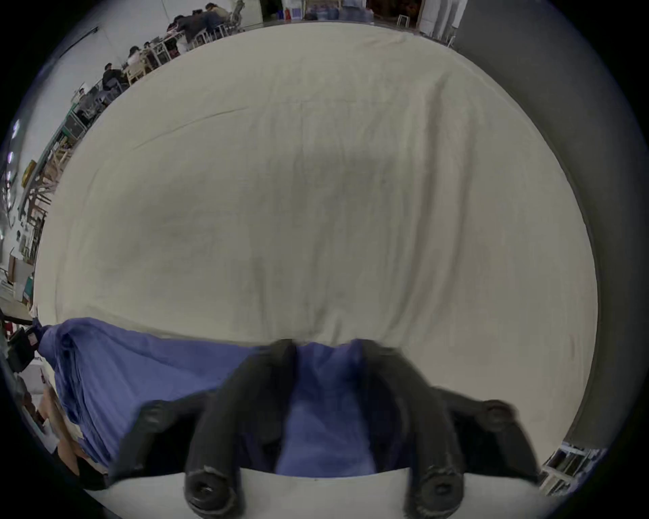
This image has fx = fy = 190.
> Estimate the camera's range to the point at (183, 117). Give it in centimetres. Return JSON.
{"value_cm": 36.4}
